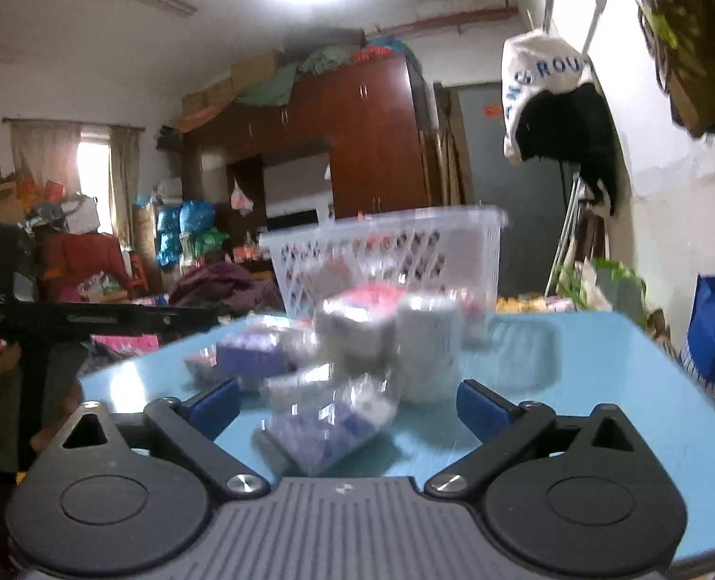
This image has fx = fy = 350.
The camera sees the surface at (211, 140) at a depth of 10.5 feet.
As far as I can tell, the surface at (561, 251) is 5.7 feet from the camera.
Of the surface at (257, 347) and the surface at (186, 123), the one with the larger depth is the surface at (186, 123).
The distance between the lens and the surface at (557, 223) is 7.9 feet.
A straight line from the surface at (211, 140) to the surface at (164, 233) would be 3.6 feet long.
The 3D distance between the surface at (491, 142) and the surface at (561, 251) comes to 4.0 feet.
